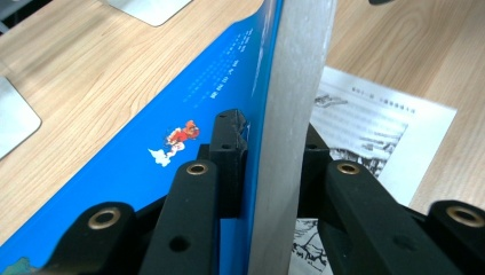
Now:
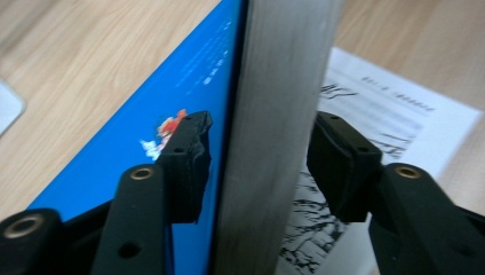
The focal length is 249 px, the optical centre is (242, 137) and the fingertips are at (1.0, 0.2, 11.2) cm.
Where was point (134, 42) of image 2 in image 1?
[155, 72]
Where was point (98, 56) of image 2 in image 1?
[120, 82]
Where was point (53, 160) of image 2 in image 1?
[60, 179]
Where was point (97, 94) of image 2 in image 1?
[114, 117]
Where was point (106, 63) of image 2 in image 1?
[127, 89]
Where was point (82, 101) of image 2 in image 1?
[98, 123]
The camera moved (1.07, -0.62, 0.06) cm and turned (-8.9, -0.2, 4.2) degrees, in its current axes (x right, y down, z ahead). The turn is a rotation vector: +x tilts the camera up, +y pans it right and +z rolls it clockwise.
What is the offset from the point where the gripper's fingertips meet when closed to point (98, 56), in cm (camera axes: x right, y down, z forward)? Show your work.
In image 1: (120, 82)
Lens distortion: small
With the camera's turn undone = (120, 82) rotated by (8.9, 0.2, -4.2) degrees = (110, 50)
Disparity in x = 110 - 98 = 12 px
Pixels from centre = 110 - 242 = -132 px
Depth = (focal length * move right - pixels from centre * move ahead) / disparity = (249 * 1.07 - (-132) * 0.06) / 12 = (266.43 - (-7.92)) / 12 = 274.35 / 12 = 22.9 cm
Right of the camera = (x - centre x) * depth / focal length = (98 - 242) * 22.9 / 249 = -13.2 cm
Down from the camera = (y - centre y) * depth / focal length = (56 - 137) * 22.9 / 249 = -7.4 cm
From the fingertips = (right, down, depth) - fingertips = (-13.2, -7.4, 22.9) - (1.0, 0.2, 11.2) = (-14.2, -7.6, 11.7) cm
Would closing now pinch that exact spot? no
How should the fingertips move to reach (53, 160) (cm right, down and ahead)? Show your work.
In image 1: (60, 179)
Lens distortion: small
With the camera's turn undone = (60, 179) rotated by (8.9, 0.2, -4.2) degrees = (67, 153)
Disparity in x = 67 - 53 = 14 px
Pixels from centre = 67 - 242 = -175 px
Depth = (focal length * move right - pixels from centre * move ahead) / disparity = (249 * 1.07 - (-175) * 0.06) / 14 = (266.43 - (-10.5)) / 14 = 276.93 / 14 = 19.8 cm
Right of the camera: about -15.3 cm
Down from the camera: about 1.9 cm
From the fingertips = (right, down, depth) - fingertips = (-15.3, 1.9, 19.8) - (1.0, 0.2, 11.2) = (-16.3, 1.7, 8.6) cm
Would closing now pinch that exact spot? no
